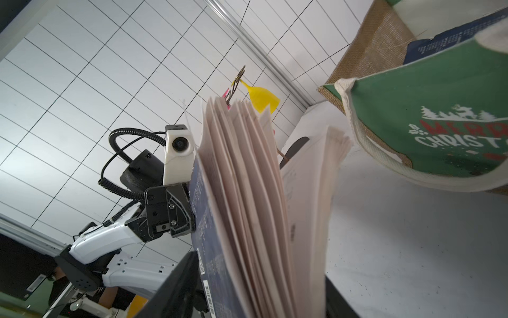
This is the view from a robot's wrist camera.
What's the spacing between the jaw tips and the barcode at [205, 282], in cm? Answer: about 2.4 cm
